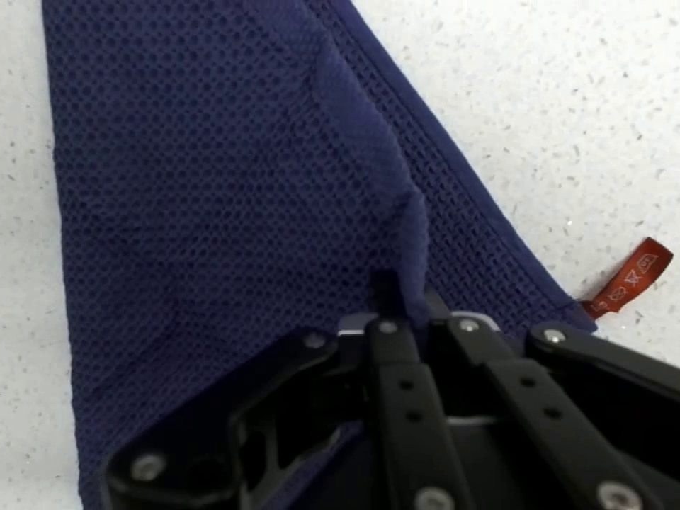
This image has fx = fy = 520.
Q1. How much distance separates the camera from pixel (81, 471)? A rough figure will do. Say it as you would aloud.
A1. Twenty-two centimetres

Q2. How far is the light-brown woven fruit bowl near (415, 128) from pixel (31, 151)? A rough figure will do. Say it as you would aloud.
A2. Not visible

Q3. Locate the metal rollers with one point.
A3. No metal rollers in this image

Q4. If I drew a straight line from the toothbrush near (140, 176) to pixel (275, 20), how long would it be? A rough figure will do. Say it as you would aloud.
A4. Toothbrush not visible

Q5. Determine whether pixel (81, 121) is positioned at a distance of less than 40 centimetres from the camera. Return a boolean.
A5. True

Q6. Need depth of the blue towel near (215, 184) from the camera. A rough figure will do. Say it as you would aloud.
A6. Twenty centimetres

